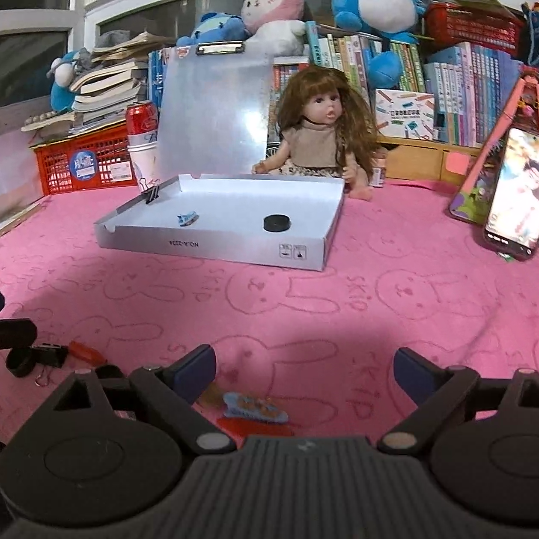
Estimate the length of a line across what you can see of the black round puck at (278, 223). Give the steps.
Physical span ≈ 3.3 cm
Edge pixels: (263, 223), (290, 223)
Span in pixels = 290 − 263 = 27 px
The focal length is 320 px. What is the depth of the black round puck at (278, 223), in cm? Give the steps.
Distance from the camera = focal length × physical span / span in pixels = 320 × 3.3 / 27 = 39.1 cm
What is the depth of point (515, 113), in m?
0.326
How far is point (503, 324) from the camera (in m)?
0.244
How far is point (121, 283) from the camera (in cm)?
29.2
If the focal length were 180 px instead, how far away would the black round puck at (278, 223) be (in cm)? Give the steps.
Distance from the camera = focal length × physical span / span in pixels = 180 × 3.3 / 27 = 22.0 cm
